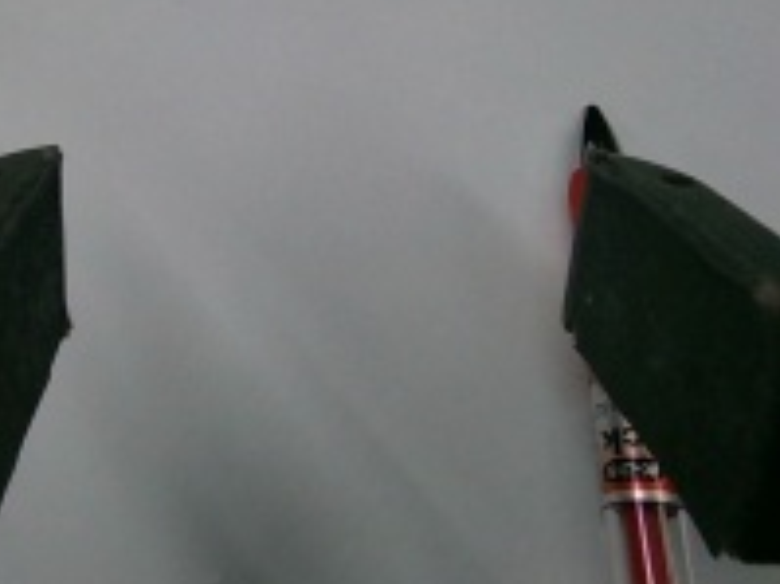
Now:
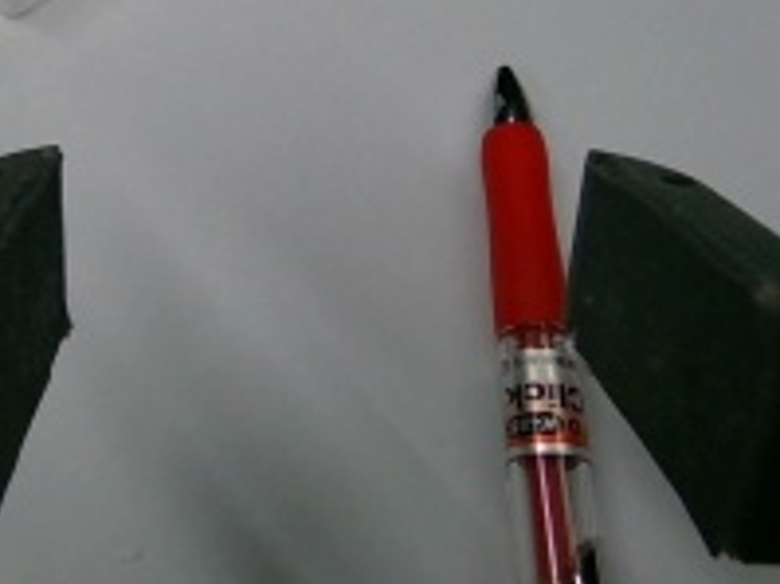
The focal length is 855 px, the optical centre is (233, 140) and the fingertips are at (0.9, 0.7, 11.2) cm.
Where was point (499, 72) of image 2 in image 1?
[586, 111]
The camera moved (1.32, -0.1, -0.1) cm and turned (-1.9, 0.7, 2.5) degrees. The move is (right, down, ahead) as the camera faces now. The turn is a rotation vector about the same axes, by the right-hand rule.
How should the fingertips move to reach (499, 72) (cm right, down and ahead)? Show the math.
Same point in image 1: (586, 111)
Lens distortion: small
Corrected for the turn = (586, 111) rotated by (1.9, -0.7, -2.5) degrees = (572, 68)
Parallax in x = 572 - 499 = 73 px
Pixels from centre = 572 - 233 = 339 px
Depth = (focal length × move right - pixels from centre × move ahead) / parallax = (855 × 1.32 - 339 × (-0.1)) / 73 = (1128.6 - (-33.9)) / 73 = 1162.5 / 73 = 15.9 cm
Right of the camera = (x - centre x) × depth / focal length = (499 - 233) × 15.9 / 855 = 4.9 cm
Down from the camera = (y - centre y) × depth / focal length = (72 - 140) × 15.9 / 855 = -1.3 cm
Offset = (right, down, depth) - fingertips = (4.9, -1.3, 15.9) - (0.9, 0.7, 11.2) = (4.0, -2.0, 4.7) cm
Between the fingers? no
